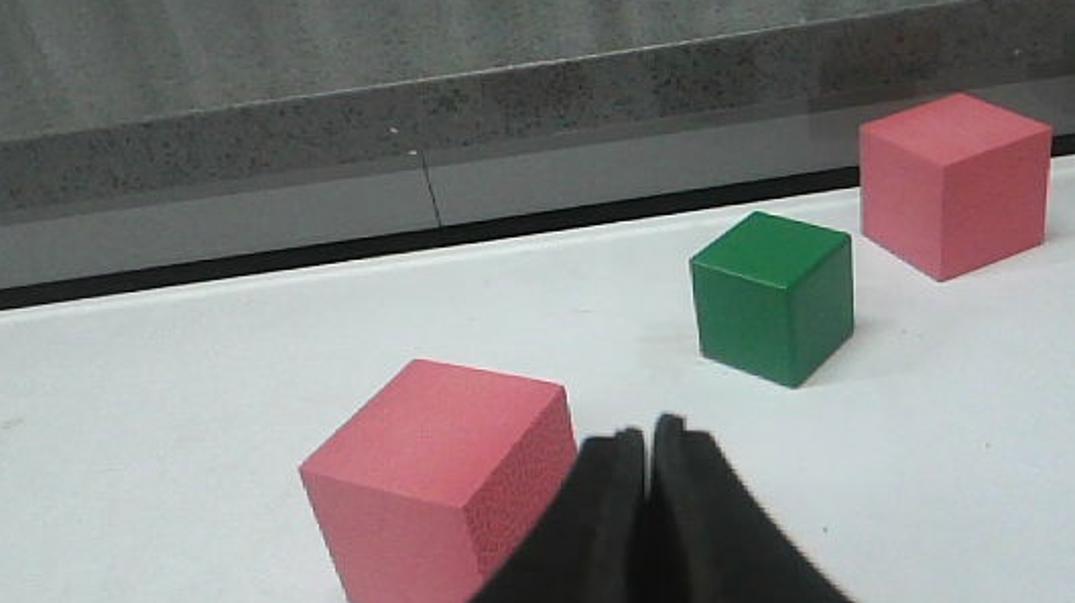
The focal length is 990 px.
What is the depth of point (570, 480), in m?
0.109
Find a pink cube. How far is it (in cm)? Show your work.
Location: (958, 165)
Opposite edges: (862, 186), (1047, 186)
Size in the image = 1047 - 862 = 185 px
Real size ~ 8.2 cm
Distance from the camera = focal length * real size / size in the image = 990 * 8.2 / 185 = 43.9 cm
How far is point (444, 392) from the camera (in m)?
0.332
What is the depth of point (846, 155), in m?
0.547
